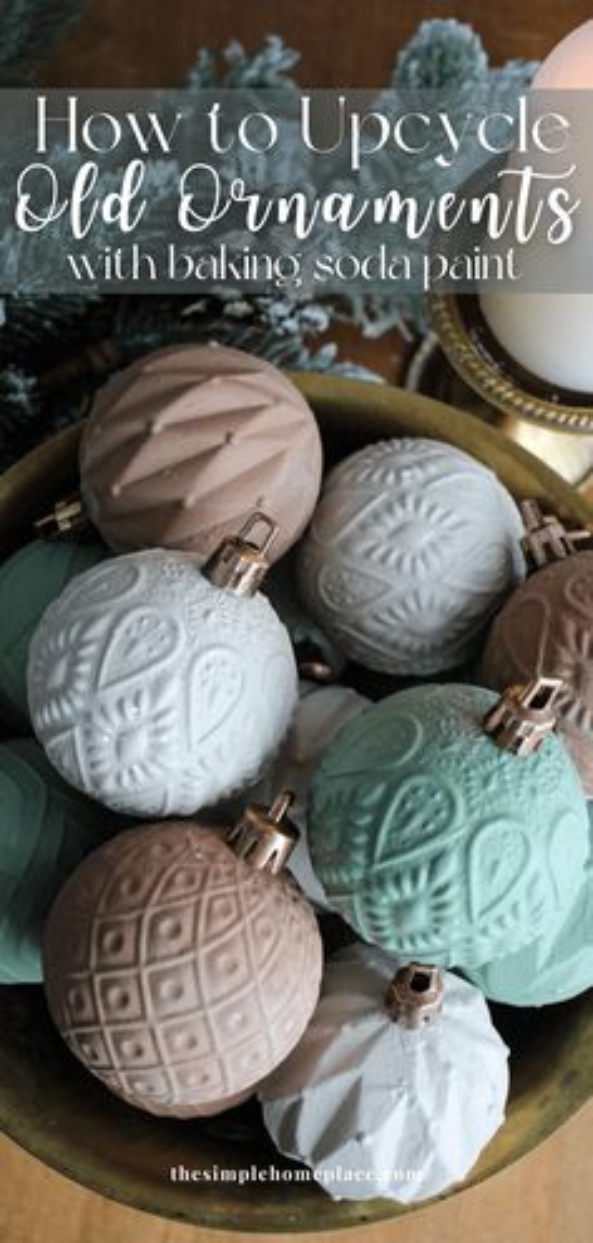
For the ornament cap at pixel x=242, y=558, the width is 1.2 centimetres.
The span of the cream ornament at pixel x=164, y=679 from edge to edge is 5.8 centimetres.
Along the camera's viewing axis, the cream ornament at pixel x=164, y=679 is 49.2 centimetres out.
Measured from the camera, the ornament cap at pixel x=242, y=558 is 49.7 centimetres away.
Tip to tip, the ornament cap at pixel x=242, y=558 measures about 1.9 centimetres.
